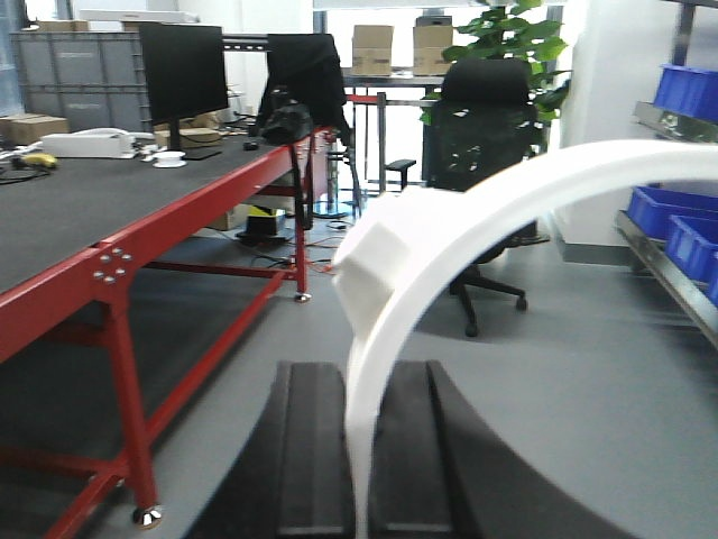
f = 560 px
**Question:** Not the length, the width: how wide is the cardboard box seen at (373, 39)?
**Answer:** About 22.4 centimetres across.

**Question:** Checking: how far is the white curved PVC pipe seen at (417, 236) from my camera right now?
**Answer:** It's 9.3 centimetres away.

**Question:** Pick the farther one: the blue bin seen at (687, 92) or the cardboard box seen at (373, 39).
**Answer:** The cardboard box, I'd say.

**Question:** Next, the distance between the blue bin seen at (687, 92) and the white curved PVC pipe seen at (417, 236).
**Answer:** 235.4 centimetres

